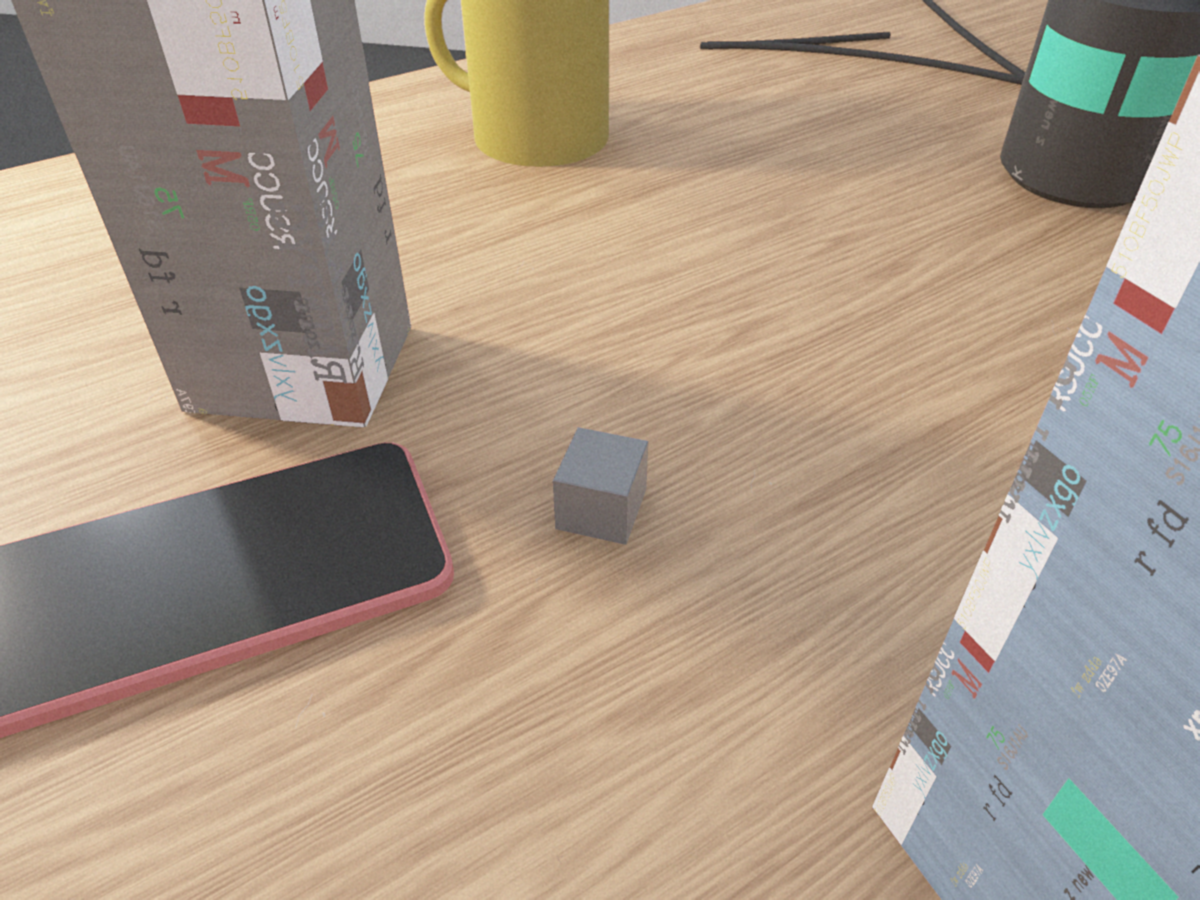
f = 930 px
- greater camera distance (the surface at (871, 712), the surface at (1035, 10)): the surface at (1035, 10)
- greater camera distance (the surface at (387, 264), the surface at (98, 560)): the surface at (387, 264)
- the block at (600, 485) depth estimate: 30.4 cm
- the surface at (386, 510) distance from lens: 31.9 cm
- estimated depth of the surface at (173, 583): 29.6 cm
